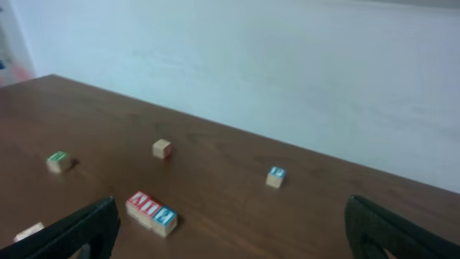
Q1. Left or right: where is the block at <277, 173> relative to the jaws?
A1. right

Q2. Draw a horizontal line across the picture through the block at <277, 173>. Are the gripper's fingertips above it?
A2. no

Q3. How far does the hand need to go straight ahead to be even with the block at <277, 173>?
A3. 13.3 in

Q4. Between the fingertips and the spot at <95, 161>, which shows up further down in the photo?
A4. the fingertips

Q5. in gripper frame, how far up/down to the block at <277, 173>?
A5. 8.7 in down

